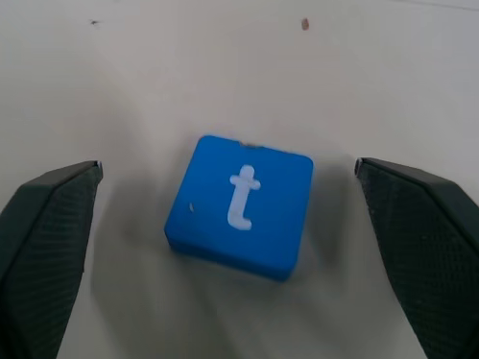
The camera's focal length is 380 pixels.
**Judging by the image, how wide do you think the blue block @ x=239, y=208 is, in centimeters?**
3 cm.

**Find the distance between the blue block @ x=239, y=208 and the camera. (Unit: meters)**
0.09 m.

